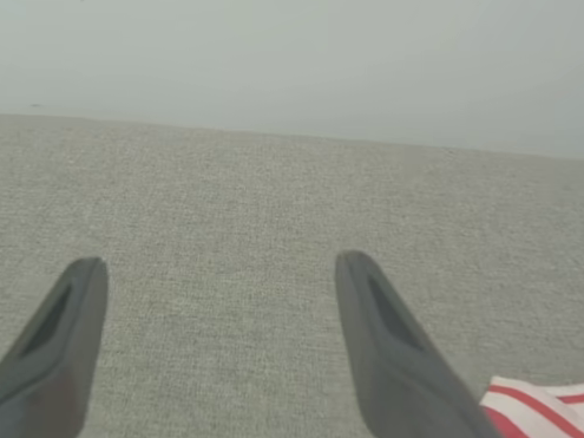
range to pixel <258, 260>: 10.5 inches.
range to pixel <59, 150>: 14.1 inches.
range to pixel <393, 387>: 3.1 inches.
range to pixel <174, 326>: 8.9 inches.
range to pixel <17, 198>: 11.6 inches.
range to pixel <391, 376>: 3.1 inches.
